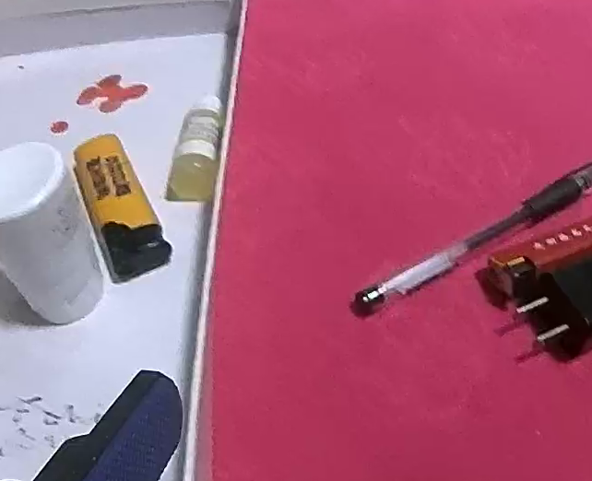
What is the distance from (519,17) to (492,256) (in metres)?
0.229

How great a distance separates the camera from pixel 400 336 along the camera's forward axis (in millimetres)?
189

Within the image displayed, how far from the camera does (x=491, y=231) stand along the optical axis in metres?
0.211

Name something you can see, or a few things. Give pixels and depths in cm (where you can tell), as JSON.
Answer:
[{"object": "white tray", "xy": [210, 195]}, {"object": "white bottle", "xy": [39, 232], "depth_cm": 16.3}]

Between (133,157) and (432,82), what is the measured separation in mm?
159

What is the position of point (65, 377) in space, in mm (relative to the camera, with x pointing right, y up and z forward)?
(-82, -47, 184)

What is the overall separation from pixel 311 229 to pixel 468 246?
0.202 ft

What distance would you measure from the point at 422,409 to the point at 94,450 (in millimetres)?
112

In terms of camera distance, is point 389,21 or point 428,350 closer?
point 428,350

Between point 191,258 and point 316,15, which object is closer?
point 191,258

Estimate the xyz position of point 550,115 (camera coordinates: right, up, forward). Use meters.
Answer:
(0.129, 0.065, 0.267)

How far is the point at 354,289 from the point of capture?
20.3 cm

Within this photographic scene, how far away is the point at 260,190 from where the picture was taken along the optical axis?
0.790 ft

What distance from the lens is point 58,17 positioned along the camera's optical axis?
321 millimetres

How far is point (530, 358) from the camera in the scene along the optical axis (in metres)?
0.178

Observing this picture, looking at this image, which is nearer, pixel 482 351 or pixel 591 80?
pixel 482 351

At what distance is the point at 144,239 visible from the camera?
0.209 meters

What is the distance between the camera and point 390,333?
19.0cm
